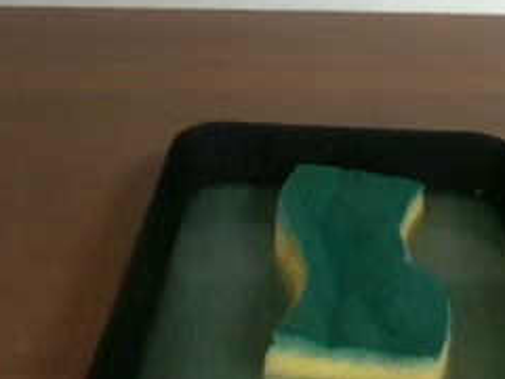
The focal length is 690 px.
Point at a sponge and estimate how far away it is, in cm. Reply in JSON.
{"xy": [365, 329], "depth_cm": 26.7}
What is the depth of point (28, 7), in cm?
61.4
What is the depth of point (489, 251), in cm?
34.8
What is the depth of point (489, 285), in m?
0.33
